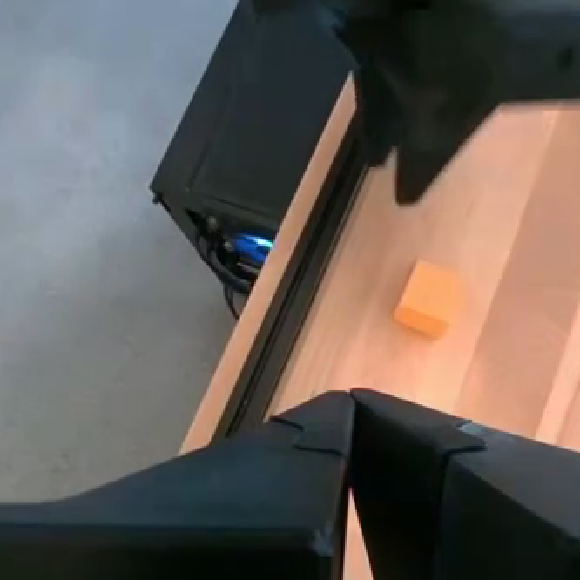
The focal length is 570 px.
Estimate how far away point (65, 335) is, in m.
1.202
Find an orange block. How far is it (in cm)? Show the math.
Location: (425, 312)
Opposite edges: (418, 329), (445, 269)
Apparent size = sqrt((445 - 418)^2 + (329 - 269)^2) = 66 px
Actual size: about 4.0 cm
Depth = focal length * actual size / apparent size = 570 * 4.0 / 66 = 34.5 cm
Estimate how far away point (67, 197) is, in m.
1.294
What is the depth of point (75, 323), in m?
1.208
